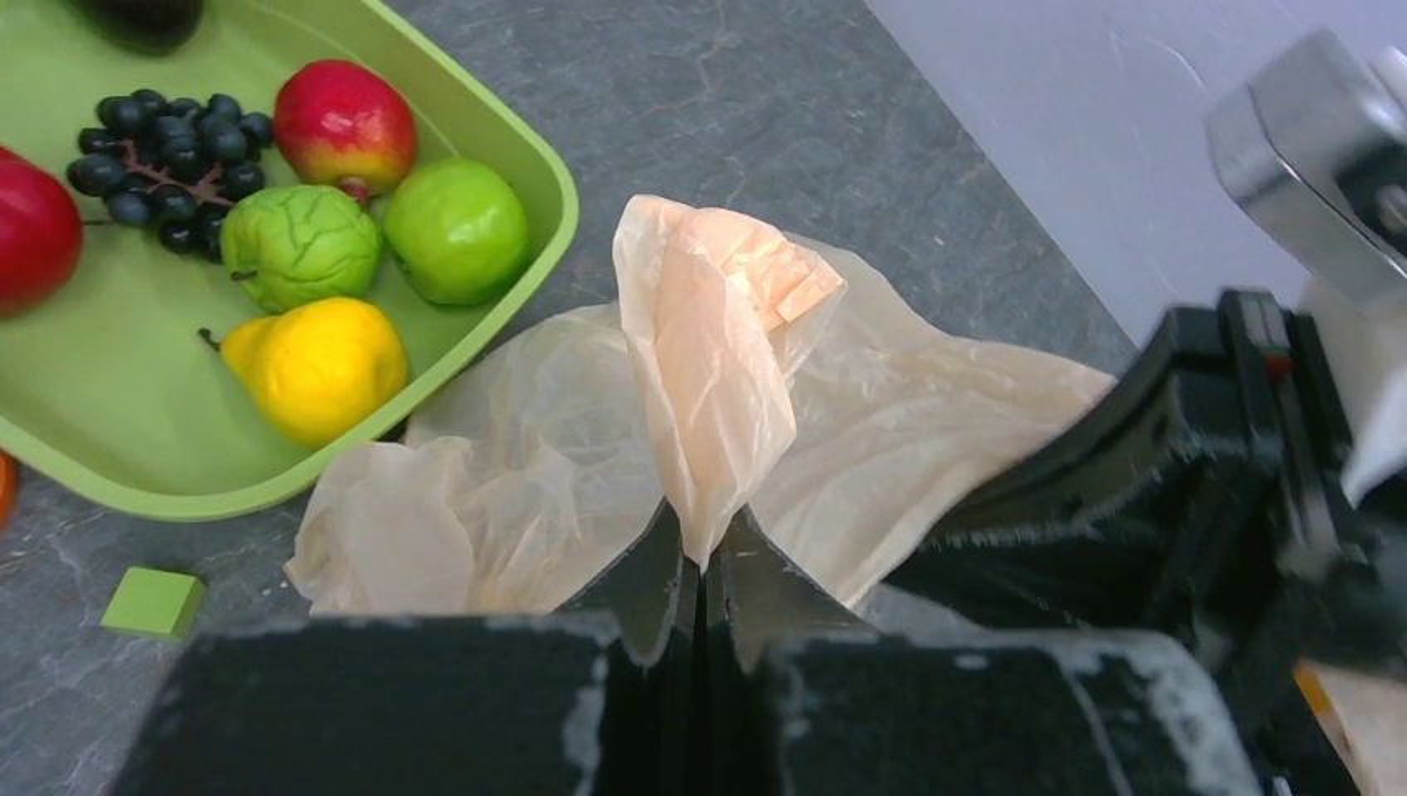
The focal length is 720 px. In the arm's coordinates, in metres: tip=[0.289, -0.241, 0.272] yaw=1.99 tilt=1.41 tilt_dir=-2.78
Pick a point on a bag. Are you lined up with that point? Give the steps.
Bag: at (717, 350)
Where the gripper would land if lowered vertically: (705, 489)
Gap right in the image ≈ -0.015 m
Gap up in the image ≈ 0.001 m
Image right, in the arm's axes = (cos(yaw), sin(yaw)) = (cos(1.99), sin(1.99)) = (-0.407, 0.913)
Image up, in the arm's axes = (-sin(yaw), cos(yaw)) = (-0.913, -0.407)
Move = gap right * image right + gap up * image up = -0.015 * (-0.407, 0.913) + 0.001 * (-0.913, -0.407) = (0.005, -0.014) m
Target = tip + move = (0.289, -0.241) + (0.005, -0.014) = (0.294, -0.255) m
Distance to move = sqrt(0.005^2 + (-0.014)^2) = 0.015 m
Lined up (within 0.02 m)? 0.015 < 0.02, so yes
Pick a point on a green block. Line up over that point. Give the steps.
Green block: at (153, 601)
Where the gripper would land if lowered vertically: (705, 489)
Gap right in the image ≈ -0.160 m
Gap up in the image ≈ 0.018 m, after correcting for the viewing angle (in raw pixels, the point is below the landing spot)
Image right, in the arm's axes = (cos(yaw), sin(yaw)) = (cos(1.99), sin(1.99)) = (-0.407, 0.913)
Image up, in the arm's axes = (-sin(yaw), cos(yaw)) = (-0.913, -0.407)
Move = gap right * image right + gap up * image up = -0.160 * (-0.407, 0.913) + 0.018 * (-0.913, -0.407) = (0.049, -0.153) m
Target = tip + move = (0.289, -0.241) + (0.049, -0.153) = (0.338, -0.394) m
Distance to move = sqrt(0.049^2 + (-0.153)^2) = 0.161 m
Lined up to begin with (within 0.02 m)? 0.161 >= 0.02, so no
